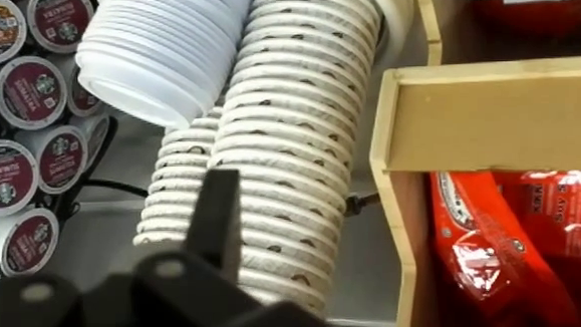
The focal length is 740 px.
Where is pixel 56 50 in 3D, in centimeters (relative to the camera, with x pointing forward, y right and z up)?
(51.8, -16.5, 8.0)

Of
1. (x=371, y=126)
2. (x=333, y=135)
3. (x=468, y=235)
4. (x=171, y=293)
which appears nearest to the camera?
(x=171, y=293)

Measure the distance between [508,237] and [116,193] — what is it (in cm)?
49.5

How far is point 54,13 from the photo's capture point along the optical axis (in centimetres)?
51.9

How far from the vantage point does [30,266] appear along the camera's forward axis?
50.3cm

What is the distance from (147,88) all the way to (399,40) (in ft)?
0.580

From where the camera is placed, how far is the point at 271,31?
45.1 centimetres

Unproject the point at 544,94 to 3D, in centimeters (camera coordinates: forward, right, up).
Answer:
(30.4, 10.5, 2.9)

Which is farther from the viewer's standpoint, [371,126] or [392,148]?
[371,126]

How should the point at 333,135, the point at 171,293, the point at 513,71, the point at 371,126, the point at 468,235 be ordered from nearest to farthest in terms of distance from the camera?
the point at 171,293 → the point at 513,71 → the point at 468,235 → the point at 333,135 → the point at 371,126

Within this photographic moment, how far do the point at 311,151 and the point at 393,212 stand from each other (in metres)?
0.085

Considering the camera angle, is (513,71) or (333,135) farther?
(333,135)

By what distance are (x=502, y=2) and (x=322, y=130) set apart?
0.131 meters

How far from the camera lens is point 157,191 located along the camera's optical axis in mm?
500

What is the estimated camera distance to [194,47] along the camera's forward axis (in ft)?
1.425

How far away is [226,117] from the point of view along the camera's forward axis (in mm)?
442

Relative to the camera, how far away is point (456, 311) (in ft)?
1.284

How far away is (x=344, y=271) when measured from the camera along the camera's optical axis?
0.586 meters

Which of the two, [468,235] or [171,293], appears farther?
[468,235]

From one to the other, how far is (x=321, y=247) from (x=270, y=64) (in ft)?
0.372

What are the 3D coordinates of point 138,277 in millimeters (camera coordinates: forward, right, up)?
(114, -23, -17)

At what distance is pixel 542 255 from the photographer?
13.27 inches

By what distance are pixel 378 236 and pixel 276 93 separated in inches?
7.66
